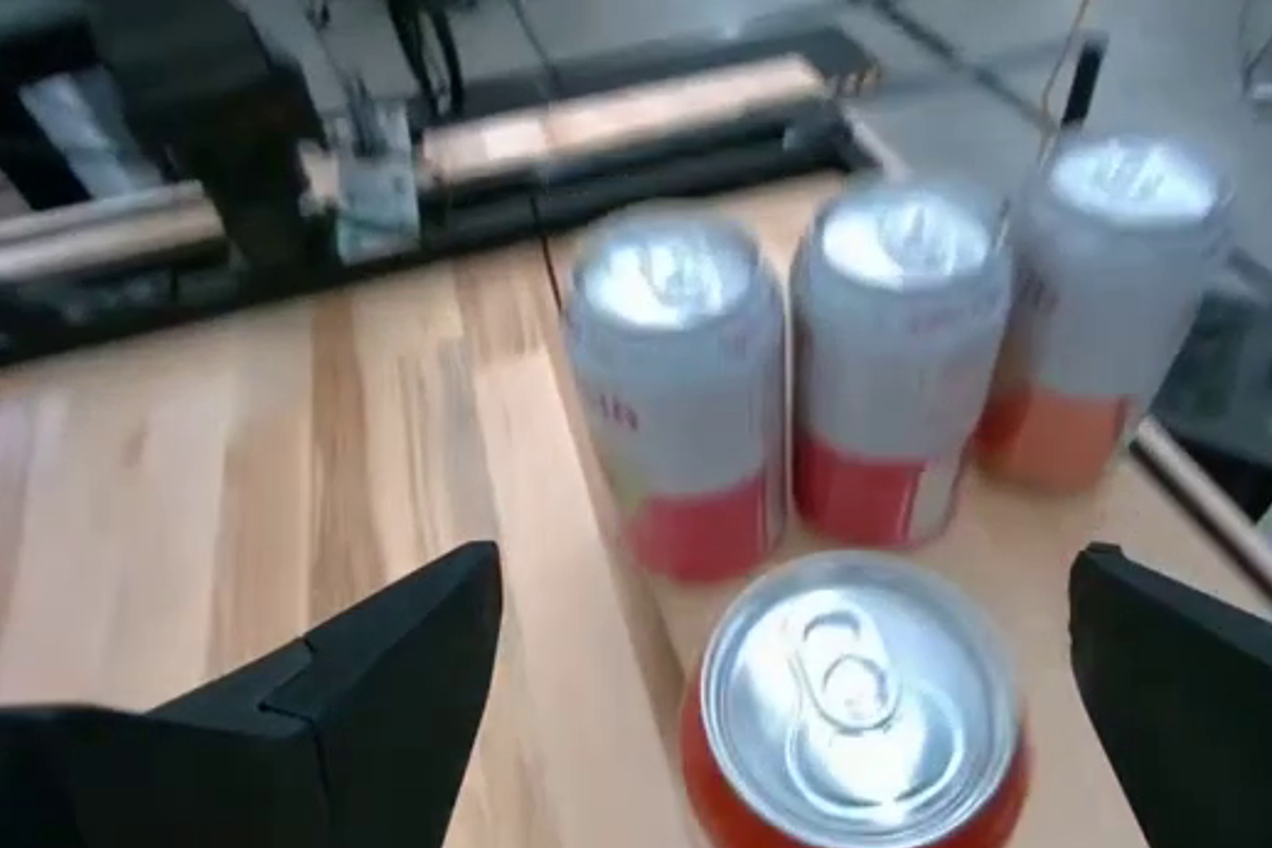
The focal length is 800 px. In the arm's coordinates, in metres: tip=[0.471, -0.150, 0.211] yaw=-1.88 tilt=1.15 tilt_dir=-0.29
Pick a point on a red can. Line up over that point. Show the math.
Red can: at (854, 714)
Where the gripper would land: (790, 787)
Offset right in the picture ~ 0.014 m
Offset up in the picture ~ 0.014 m
Picture right, in the arm's axes = (cos(yaw), sin(yaw)) = (cos(-1.88), sin(-1.88)) = (-0.304, -0.953)
Picture up, in the arm's axes = (-sin(yaw), cos(yaw)) = (0.953, -0.304)
Move = offset right * picture right + offset up * picture up = 0.014 * (-0.304, -0.953) + 0.014 * (0.953, -0.304) = (0.009, -0.018) m
Target = tip + move = (0.471, -0.150) + (0.009, -0.018) = (0.480, -0.168) m
Length of the move = sqrt(0.009**2 + (-0.018)**2) = 0.02012 m
Lined up before the move (within 0.02 m)? 0.02012 >= 0.02, so no
